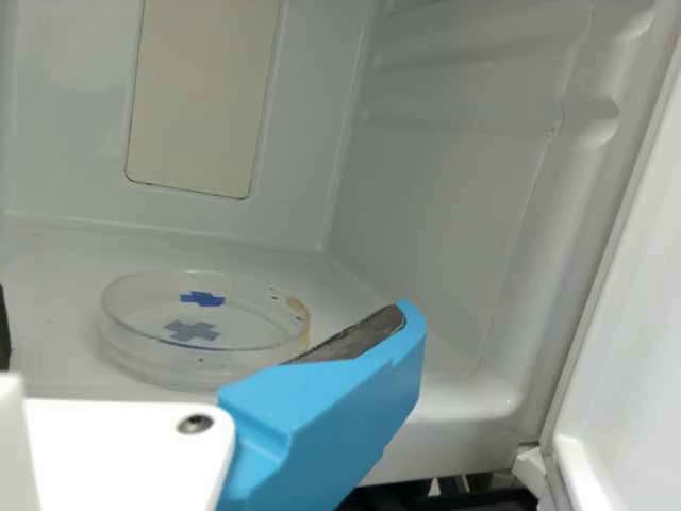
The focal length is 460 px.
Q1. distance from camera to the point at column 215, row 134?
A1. Close to 15.9 in.

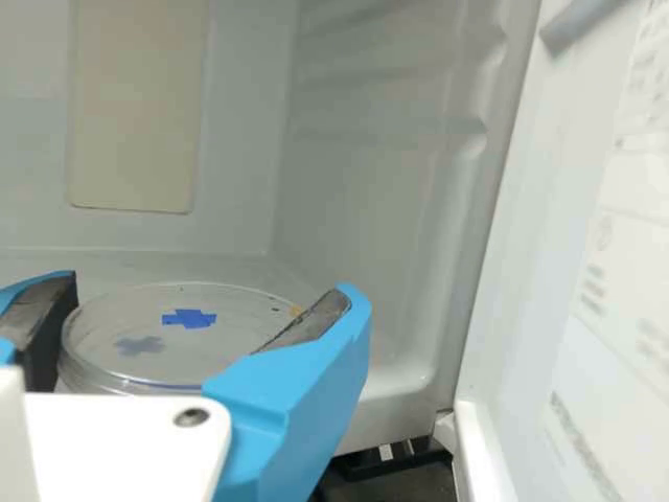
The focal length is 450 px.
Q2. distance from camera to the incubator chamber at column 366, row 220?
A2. Close to 13.2 in.

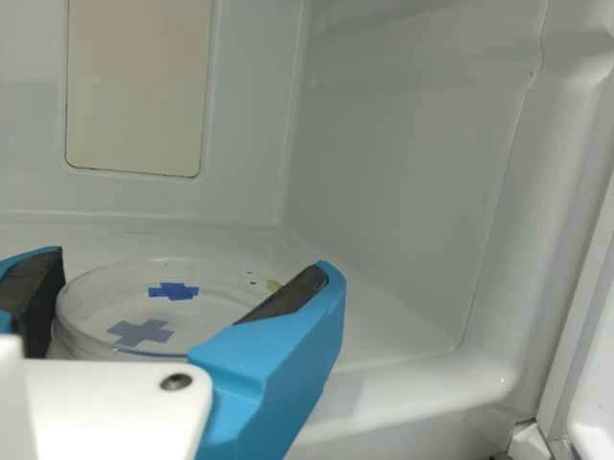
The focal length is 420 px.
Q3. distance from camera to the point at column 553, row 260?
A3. Close to 7.0 in.

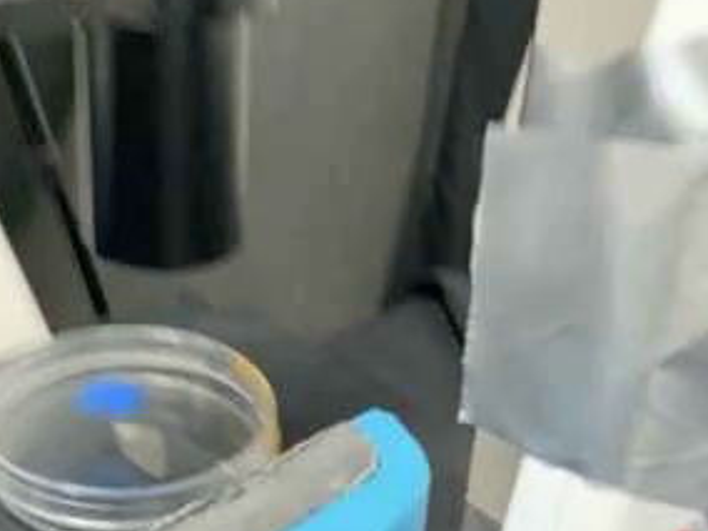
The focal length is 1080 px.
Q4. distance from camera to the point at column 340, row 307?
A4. Close to 44.0 in.

